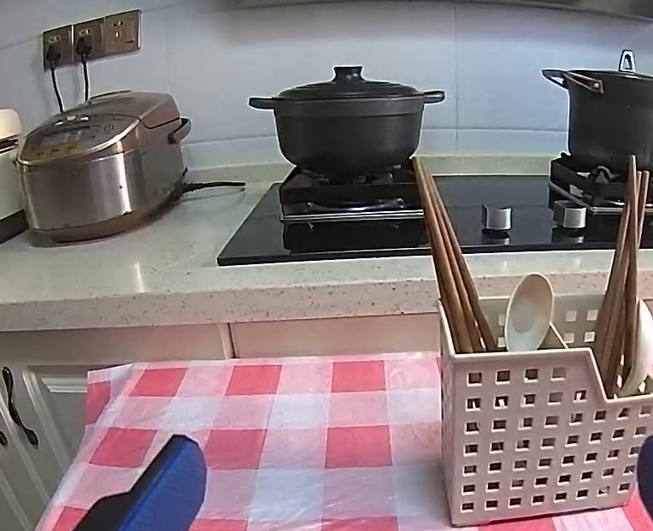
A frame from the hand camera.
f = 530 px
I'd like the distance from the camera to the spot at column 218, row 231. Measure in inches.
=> 30.1 in.
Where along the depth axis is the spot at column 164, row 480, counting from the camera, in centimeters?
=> 9.9 cm.
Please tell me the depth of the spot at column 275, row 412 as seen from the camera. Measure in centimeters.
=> 49.4 cm.
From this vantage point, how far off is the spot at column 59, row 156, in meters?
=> 0.713 m.
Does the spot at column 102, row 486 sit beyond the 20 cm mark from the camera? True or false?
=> True.
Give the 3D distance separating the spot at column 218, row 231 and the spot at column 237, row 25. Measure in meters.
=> 0.505 m.
